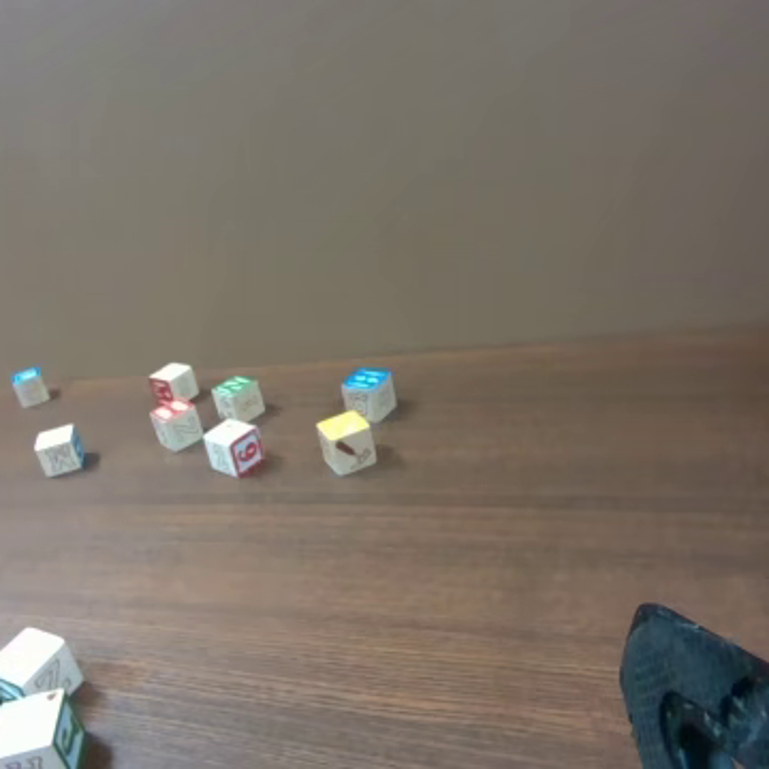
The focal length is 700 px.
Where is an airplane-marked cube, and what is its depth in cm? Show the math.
Location: (347, 434)
Endpoints: (338, 414), (356, 469)
Apparent size = √((356 − 338)² + (469 − 414)²) = 58 px
Actual size ≈ 3.9 cm
Distance = focal length × actual size ÷ apparent size = 700 × 3.9 ÷ 58 = 47.1 cm
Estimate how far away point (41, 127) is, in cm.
65.1
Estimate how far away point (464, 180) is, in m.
0.561
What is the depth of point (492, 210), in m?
0.565
